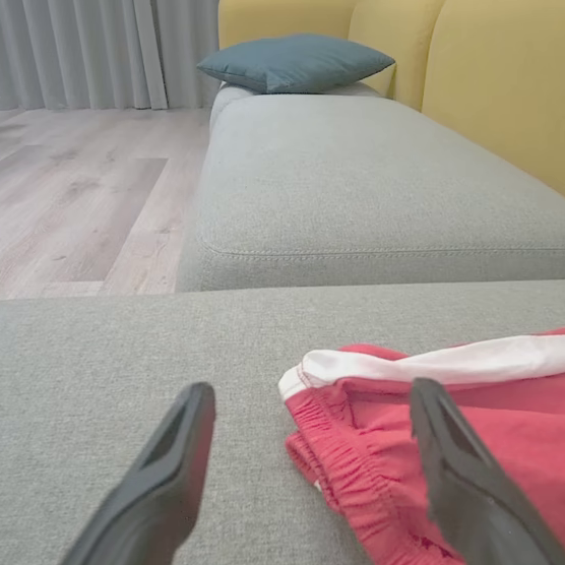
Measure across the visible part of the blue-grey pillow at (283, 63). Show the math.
Physical size ≈ 63.9 cm
Edges: (199, 63), (392, 63)
Size in pixels = 392 - 199 = 193 px
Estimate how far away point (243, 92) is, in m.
1.528
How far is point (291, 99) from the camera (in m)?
1.306
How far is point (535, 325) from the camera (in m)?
0.340
